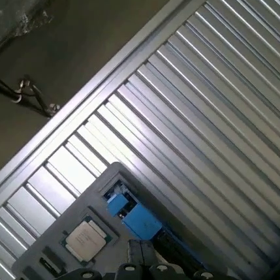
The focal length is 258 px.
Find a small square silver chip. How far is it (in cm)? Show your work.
Position in the image: (84, 239)
Edges: (74, 229), (97, 252)
Span in pixels = sqrt((97 - 74)^2 + (252 - 229)^2) = 33 px
Actual span ≈ 4.3 cm
Depth = focal length * actual span / span in pixels = 258 * 4.3 / 33 = 33.6 cm
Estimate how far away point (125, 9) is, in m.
1.179
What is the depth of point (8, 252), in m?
0.349
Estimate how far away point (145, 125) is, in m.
0.357
